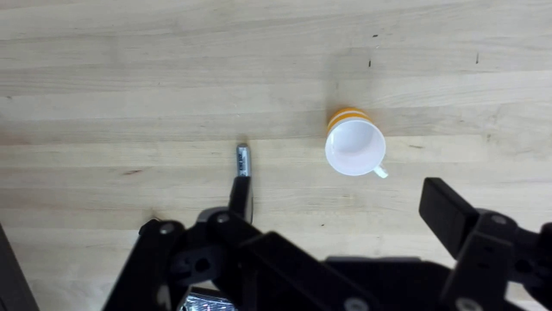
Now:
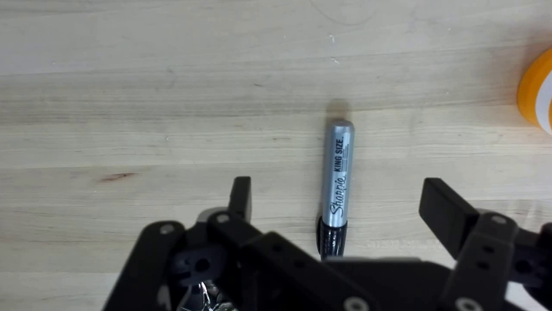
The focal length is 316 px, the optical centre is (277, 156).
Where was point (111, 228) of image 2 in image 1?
[128, 202]
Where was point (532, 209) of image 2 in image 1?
[351, 193]
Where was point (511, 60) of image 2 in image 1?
[320, 117]
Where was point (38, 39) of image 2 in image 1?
[97, 102]
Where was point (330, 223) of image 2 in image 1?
hidden
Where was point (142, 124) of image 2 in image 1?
[145, 144]
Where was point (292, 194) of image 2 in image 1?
[224, 183]
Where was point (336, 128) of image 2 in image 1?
[239, 148]
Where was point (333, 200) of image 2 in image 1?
hidden
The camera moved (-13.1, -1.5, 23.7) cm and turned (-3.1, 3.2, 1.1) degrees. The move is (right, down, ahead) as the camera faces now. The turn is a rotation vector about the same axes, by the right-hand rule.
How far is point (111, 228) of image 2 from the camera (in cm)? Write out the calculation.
Match in image 1: (128, 202)
Lens distortion: small
Corrected for the turn = (128, 202) rotated by (3.1, -3.2, -1.1) degrees = (108, 189)
Shift in y = 189 − 228 = -39 px
Pixels from centre = 189 − 156 = 33 px
Depth = (focal length × move down − pixels from centre × move ahead) / shift = (316 × (-1.5) − 33 × 23.7) / (-39) = (-474 − 782.1) / (-39) = -1256.1 / (-39) = 32.2 cm
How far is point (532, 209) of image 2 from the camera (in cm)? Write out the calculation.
Match in image 1: (351, 193)
Lens distortion: small
Corrected for the turn = (351, 193) rotated by (3.1, -3.2, -1.1) degrees = (333, 174)
Shift in x = 333 − 532 = -199 px
Pixels from centre = 333 − 277 = 56 px
Depth = (focal length × move right − pixels from centre × move ahead) / shift = (316 × (-13.1) − 56 × 23.7) / (-199) = (-4139.6 − 1327.2) / (-199) = -5466.8 / (-199) = 27.5 cm
